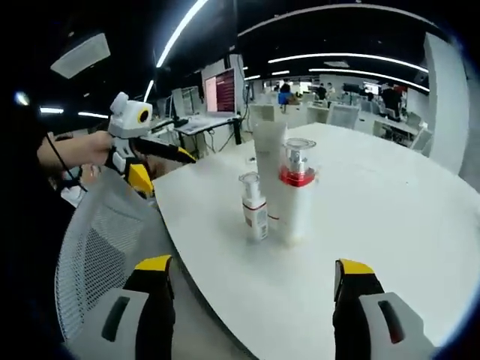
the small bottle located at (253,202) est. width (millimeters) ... 33
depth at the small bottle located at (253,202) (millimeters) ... 213
